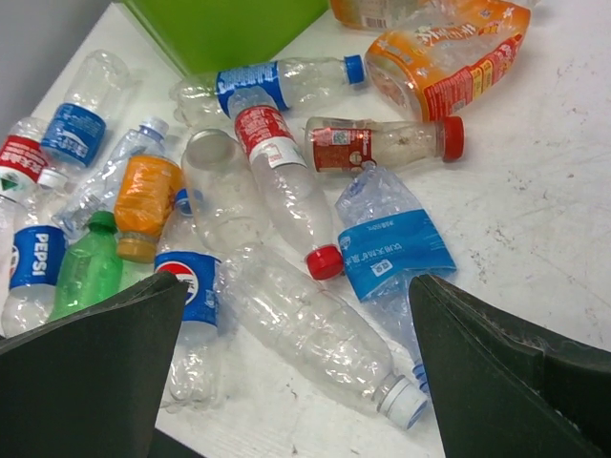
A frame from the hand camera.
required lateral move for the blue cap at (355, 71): Right
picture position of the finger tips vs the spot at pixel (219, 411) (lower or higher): Higher
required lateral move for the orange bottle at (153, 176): Left
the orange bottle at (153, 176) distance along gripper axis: 257 millimeters
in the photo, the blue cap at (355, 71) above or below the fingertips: Above
